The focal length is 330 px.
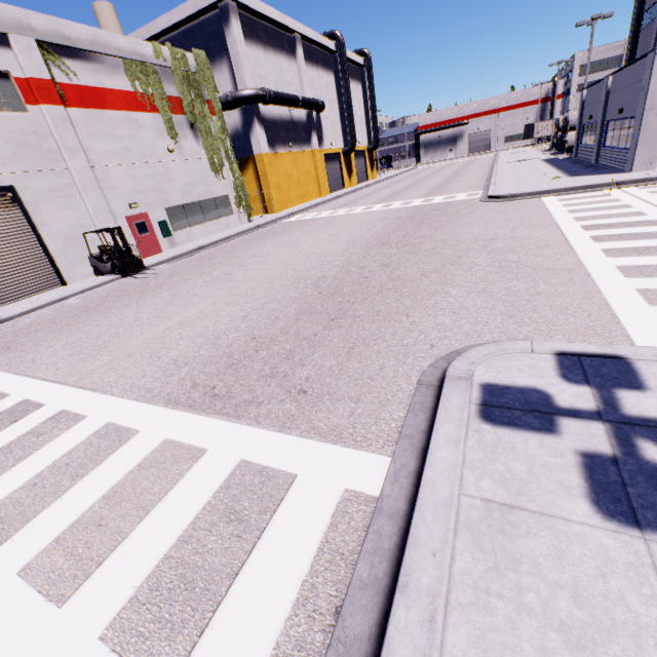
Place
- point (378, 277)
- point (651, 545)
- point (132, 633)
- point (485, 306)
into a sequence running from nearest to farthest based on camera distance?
point (651, 545)
point (132, 633)
point (485, 306)
point (378, 277)

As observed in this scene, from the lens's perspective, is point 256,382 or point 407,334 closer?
point 256,382

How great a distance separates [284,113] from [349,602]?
3712cm

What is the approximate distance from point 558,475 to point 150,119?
24.5 meters

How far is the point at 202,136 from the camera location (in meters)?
22.4

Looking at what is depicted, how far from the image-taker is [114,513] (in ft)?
12.2

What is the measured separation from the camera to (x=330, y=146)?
1581 inches

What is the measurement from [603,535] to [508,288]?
18.8 ft

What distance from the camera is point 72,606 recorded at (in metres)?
2.91

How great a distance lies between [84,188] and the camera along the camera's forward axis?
16047 mm

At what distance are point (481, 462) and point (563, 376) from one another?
1.81m

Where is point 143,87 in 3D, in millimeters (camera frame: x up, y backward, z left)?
(13626, -18594, 10488)

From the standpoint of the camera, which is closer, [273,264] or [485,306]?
[485,306]

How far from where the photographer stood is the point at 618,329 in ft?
17.0

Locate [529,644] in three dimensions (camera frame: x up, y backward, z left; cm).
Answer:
(-192, -200, -122)

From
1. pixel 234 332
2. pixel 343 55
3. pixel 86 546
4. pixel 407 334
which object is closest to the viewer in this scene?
pixel 86 546

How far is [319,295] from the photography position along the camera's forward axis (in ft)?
29.7

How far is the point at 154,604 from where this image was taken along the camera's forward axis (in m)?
2.81

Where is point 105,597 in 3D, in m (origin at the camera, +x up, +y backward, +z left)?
(-2.40, -2.92, 1.99)

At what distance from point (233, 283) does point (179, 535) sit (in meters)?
9.35

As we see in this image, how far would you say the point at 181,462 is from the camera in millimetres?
4254

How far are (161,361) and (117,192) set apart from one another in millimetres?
15396

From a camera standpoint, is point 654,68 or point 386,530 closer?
point 386,530
